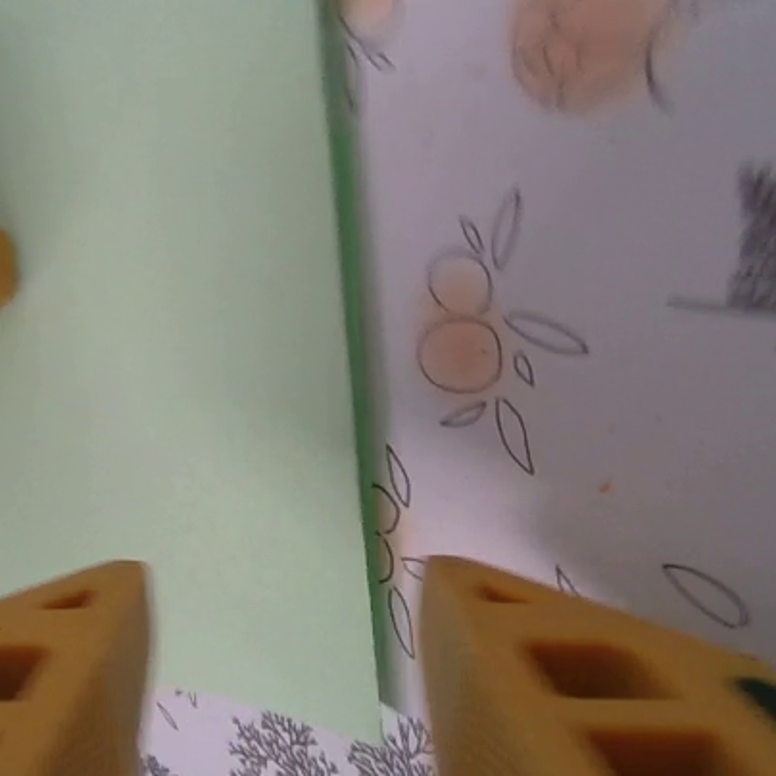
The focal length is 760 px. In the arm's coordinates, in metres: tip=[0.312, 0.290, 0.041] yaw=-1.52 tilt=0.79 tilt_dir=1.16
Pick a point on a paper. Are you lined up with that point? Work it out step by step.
Paper: pixel (148, 410)
Spot straight below the gripper: (411, 528)
Error right in the picture ≈ -0.054 m
Error up in the picture ≈ 0.010 m
Picture right, in the arm's axes = (cos(yaw), sin(yaw)) = (cos(-1.52), sin(-1.52)) = (0.051, -0.999)
Picture up, in the arm's axes = (-sin(yaw), cos(yaw)) = (0.999, 0.051)
Move = error right * picture right + error up * picture up = -0.054 * (0.051, -0.999) + 0.010 * (0.999, 0.051) = (0.007, 0.054) m
New position = tip + move = (0.312, 0.290) + (0.007, 0.054) = (0.319, 0.344) m
Length of the move = sqrt(0.007^2 + 0.054^2) = 0.054 m
Lined up (within 0.02 m)? 0.054 >= 0.02, so no
